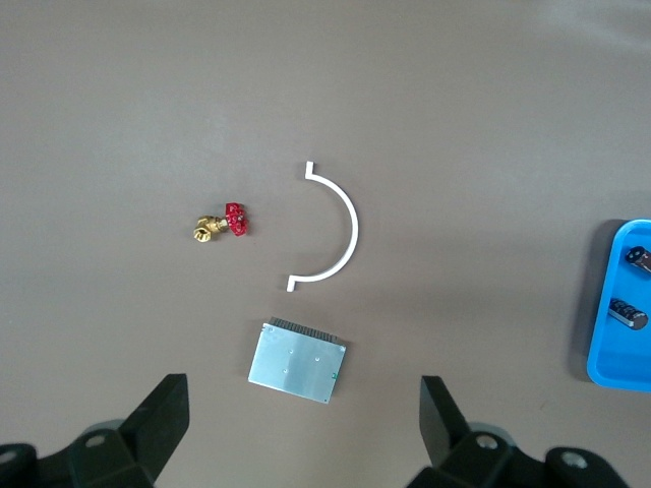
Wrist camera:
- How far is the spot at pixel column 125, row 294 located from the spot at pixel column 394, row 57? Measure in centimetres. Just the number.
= 55.4
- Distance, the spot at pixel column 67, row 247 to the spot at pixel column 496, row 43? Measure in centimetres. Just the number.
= 72.7
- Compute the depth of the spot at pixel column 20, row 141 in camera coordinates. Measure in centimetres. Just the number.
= 60.0
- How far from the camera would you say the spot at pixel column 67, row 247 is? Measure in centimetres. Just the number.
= 62.2
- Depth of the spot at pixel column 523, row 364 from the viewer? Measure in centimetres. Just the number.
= 63.5
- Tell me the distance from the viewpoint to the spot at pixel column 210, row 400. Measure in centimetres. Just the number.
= 65.2
